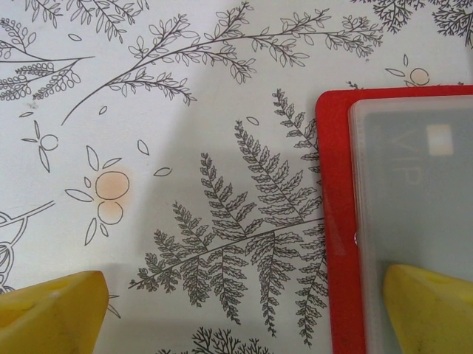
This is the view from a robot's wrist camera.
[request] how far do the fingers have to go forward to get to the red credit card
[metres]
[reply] About 0.038m
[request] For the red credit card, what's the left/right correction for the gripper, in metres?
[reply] 0.033m to the right
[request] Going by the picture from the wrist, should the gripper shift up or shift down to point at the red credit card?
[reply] Up
